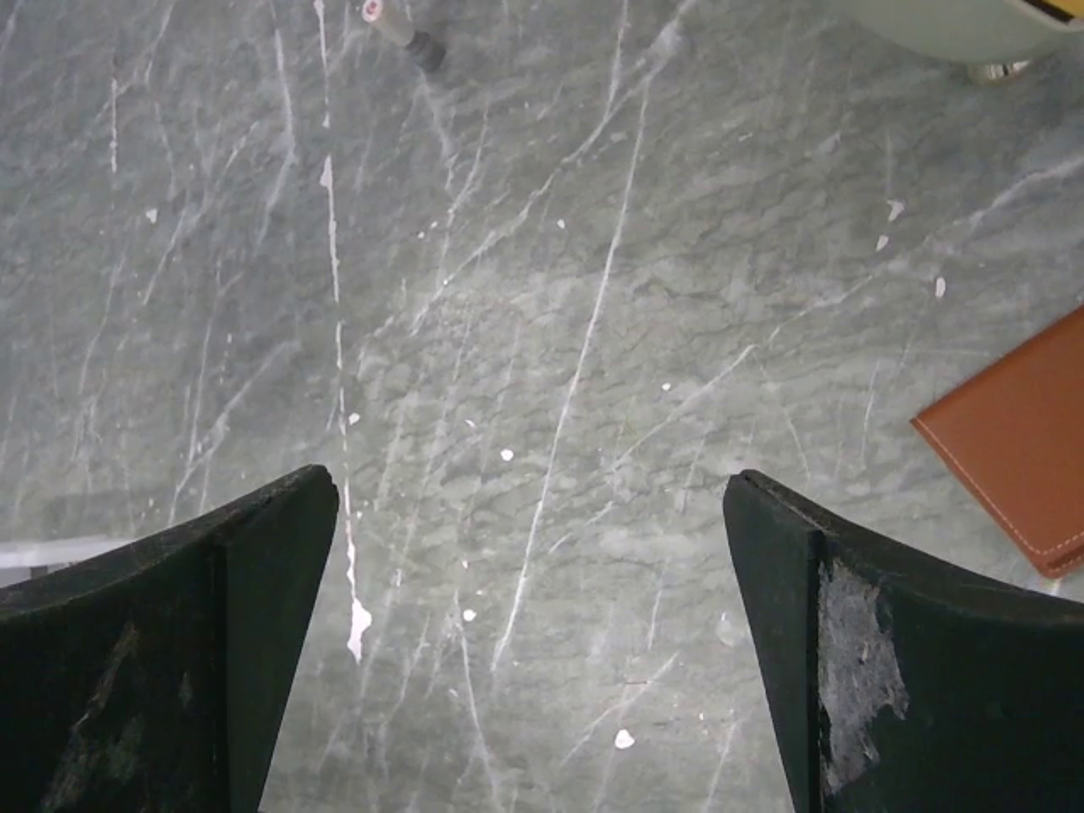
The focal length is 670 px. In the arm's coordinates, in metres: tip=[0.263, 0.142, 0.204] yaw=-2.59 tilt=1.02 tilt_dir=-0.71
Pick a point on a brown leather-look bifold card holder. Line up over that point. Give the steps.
Brown leather-look bifold card holder: at (1006, 431)
Going straight down, the gripper lands at: (726, 458)
Gap right in the image ≈ 0.114 m
Gap up in the image ≈ 0.012 m
Image right, in the arm's axes = (cos(yaw), sin(yaw)) = (cos(-2.59), sin(-2.59)) = (-0.852, -0.524)
Image up, in the arm's axes = (-sin(yaw), cos(yaw)) = (0.524, -0.852)
Move = gap right · image right + gap up · image up = 0.114 · (-0.852, -0.524) + 0.012 · (0.524, -0.852) = (-0.091, -0.070) m
New position = tip + move = (0.263, 0.142) + (-0.091, -0.070) = (0.172, 0.072) m
Length of the move = √((-0.091)² + (-0.070)²) = 0.115 m
Already lined up (within 0.02 m)? 0.115 ≥ 0.02, so no
